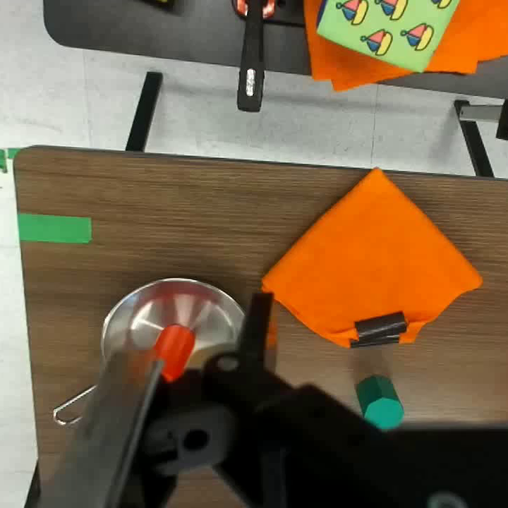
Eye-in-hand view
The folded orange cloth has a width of 14.7 cm.
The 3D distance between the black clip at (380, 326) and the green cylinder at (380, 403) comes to 7.8 cm.
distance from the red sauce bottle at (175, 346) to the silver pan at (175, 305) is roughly 4.1 cm
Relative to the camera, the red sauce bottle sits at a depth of 45.3 cm.
